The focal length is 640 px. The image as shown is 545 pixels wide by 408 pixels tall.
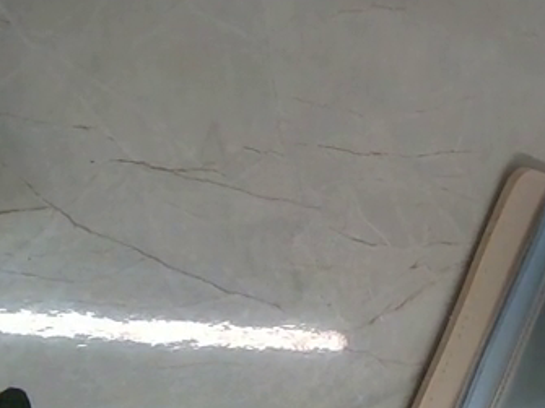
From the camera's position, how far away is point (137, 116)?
5.23 inches

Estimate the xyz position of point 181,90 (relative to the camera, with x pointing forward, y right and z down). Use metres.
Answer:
(0.134, -0.018, -0.023)

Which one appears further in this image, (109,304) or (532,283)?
(532,283)

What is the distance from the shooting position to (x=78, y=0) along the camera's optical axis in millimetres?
122

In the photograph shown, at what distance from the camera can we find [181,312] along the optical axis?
15.2cm

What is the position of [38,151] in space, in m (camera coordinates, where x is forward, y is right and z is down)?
(0.129, -0.045, -0.010)

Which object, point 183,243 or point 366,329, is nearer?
point 183,243

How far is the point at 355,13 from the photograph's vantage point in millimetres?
140

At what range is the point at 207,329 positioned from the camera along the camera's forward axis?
0.156 meters

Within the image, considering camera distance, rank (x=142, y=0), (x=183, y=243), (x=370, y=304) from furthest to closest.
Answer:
(x=370, y=304) → (x=183, y=243) → (x=142, y=0)

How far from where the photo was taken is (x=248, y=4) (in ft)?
0.433

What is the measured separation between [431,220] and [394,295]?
0.023 meters

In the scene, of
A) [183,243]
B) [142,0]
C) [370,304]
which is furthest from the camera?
[370,304]

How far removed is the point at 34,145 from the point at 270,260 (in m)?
0.058

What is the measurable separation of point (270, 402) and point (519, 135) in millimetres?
98

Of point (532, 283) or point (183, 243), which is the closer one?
point (183, 243)

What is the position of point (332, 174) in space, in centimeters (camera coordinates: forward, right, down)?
(15.3, 1.5, -0.7)

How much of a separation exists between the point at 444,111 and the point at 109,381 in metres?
0.103

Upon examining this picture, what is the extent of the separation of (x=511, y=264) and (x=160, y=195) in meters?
0.101

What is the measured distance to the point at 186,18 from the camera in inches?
5.09

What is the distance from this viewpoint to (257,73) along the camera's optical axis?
138 mm

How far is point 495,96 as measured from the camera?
161 mm

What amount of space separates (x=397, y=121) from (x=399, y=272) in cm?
4.2
